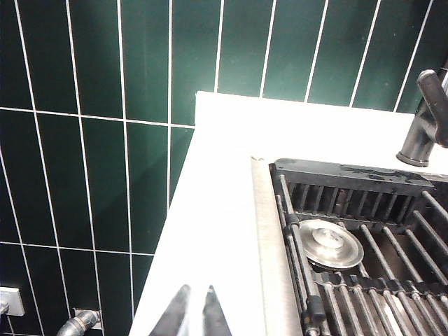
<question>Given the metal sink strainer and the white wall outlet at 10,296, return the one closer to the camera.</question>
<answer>The metal sink strainer.</answer>
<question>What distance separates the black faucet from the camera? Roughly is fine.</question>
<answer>Approximately 436 millimeters.</answer>
